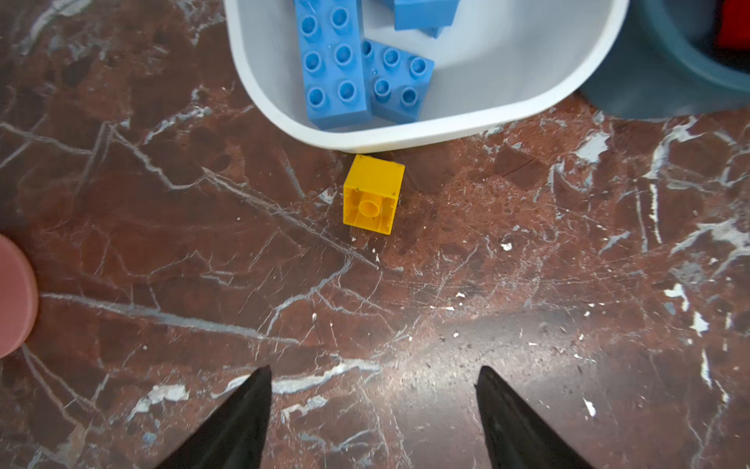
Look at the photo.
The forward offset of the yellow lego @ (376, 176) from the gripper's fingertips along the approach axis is 3.5 in.
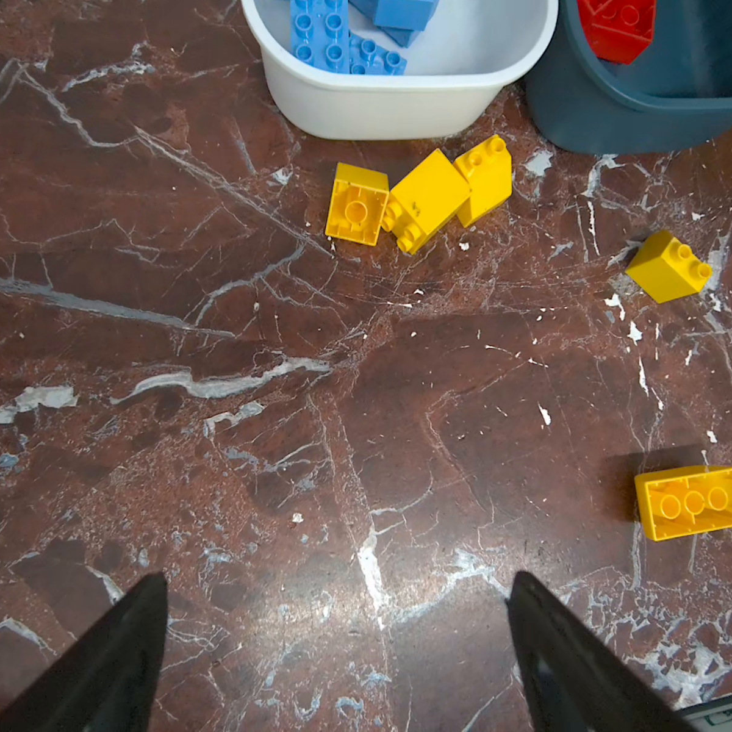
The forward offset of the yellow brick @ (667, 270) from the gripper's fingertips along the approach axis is 7.3 in.
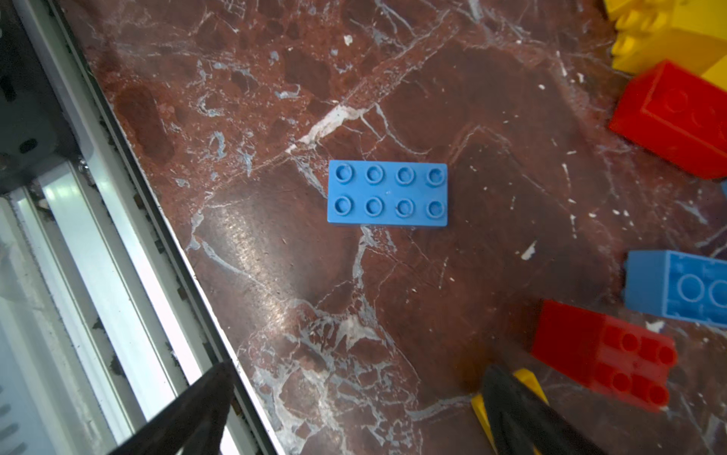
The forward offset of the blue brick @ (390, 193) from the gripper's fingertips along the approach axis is 2.7 in.
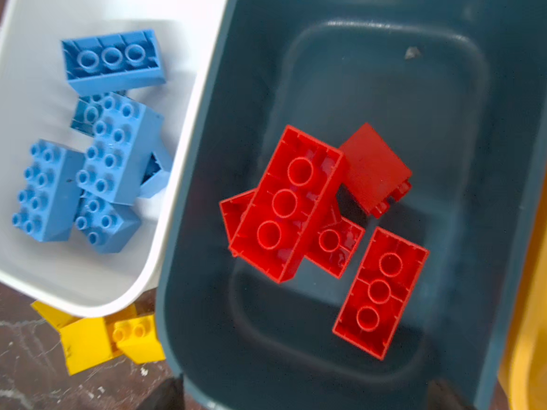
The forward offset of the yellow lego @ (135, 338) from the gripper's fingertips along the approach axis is 3.6 in.
